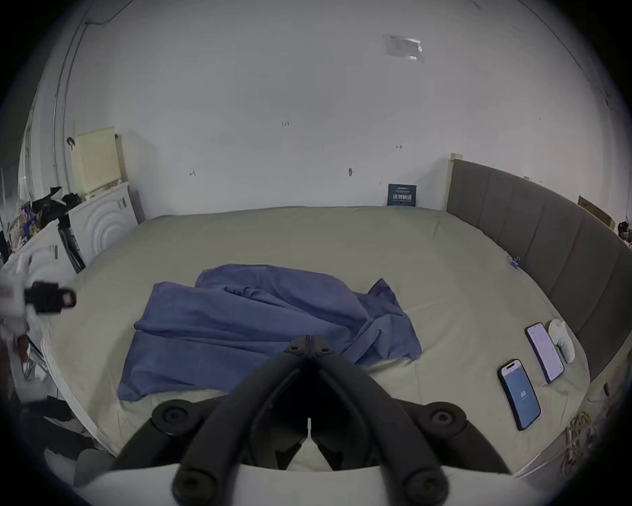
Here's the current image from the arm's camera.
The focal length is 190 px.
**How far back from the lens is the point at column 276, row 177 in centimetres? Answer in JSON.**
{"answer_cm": 100.9}

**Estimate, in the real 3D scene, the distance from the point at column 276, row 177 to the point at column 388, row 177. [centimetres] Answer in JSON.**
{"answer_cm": 62.1}

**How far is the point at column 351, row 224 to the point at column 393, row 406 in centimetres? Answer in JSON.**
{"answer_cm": 75.5}

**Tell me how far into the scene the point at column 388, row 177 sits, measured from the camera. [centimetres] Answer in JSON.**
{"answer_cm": 97.7}

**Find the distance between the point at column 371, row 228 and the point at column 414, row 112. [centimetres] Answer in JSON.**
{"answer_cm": 72.8}

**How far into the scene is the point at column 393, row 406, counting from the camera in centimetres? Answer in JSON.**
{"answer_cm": 4.8}

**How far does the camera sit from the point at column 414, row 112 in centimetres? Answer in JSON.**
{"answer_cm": 77.7}

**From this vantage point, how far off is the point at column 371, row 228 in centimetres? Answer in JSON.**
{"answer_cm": 74.1}

